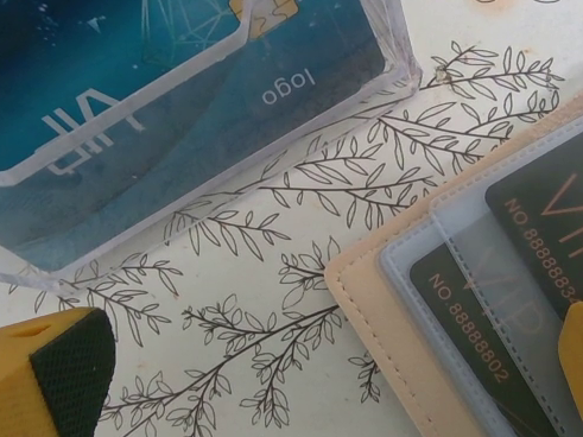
Input: whats the distance gripper tips -> the tan card holder at (x=393, y=325)
Measure in cm.
Output: About 1.9 centimeters.
